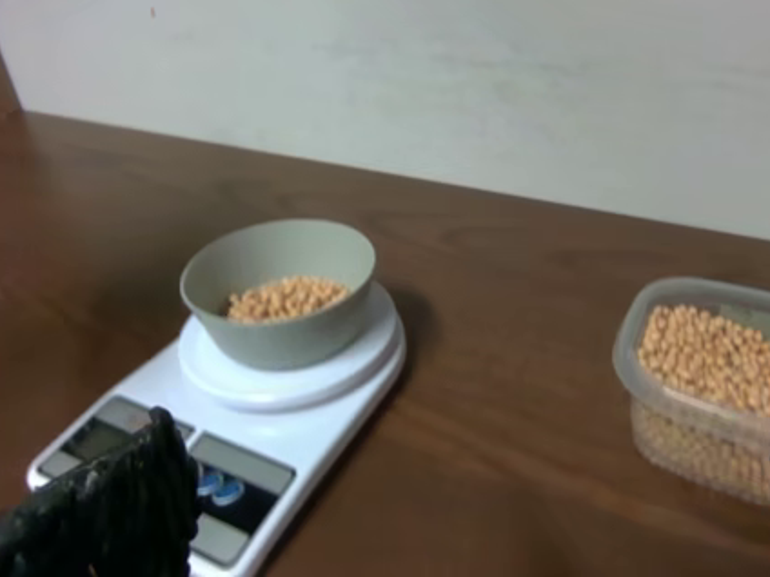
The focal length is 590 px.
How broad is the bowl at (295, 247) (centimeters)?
11.3 centimetres.
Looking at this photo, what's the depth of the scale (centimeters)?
34.2 centimetres.
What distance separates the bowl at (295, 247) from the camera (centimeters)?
42.5 centimetres.
